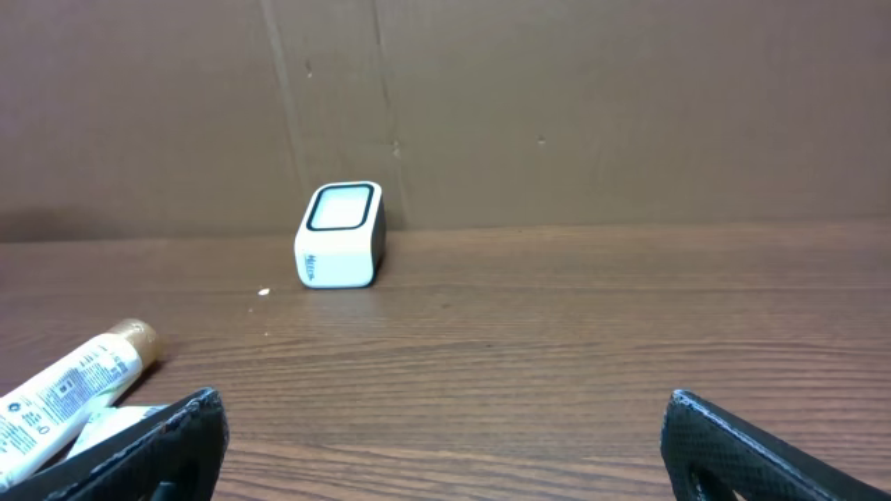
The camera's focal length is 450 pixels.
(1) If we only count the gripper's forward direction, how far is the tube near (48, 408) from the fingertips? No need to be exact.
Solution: approximately 17 cm
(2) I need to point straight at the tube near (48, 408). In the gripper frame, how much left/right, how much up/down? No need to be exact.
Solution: left: 29 cm, down: 17 cm
